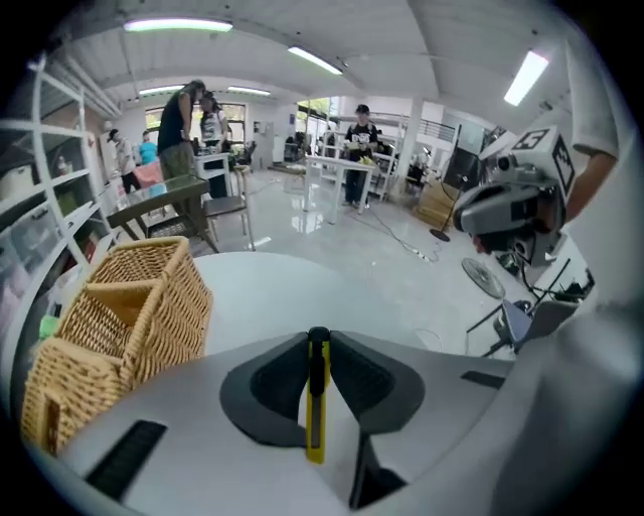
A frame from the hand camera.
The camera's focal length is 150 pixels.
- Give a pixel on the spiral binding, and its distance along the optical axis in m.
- I'd need a view that shows the spiral binding, and this one doesn't.
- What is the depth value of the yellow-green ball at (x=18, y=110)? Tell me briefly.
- I can't find the yellow-green ball in this picture.
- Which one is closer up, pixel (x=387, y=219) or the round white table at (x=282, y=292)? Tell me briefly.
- The round white table at (x=282, y=292), it seems.
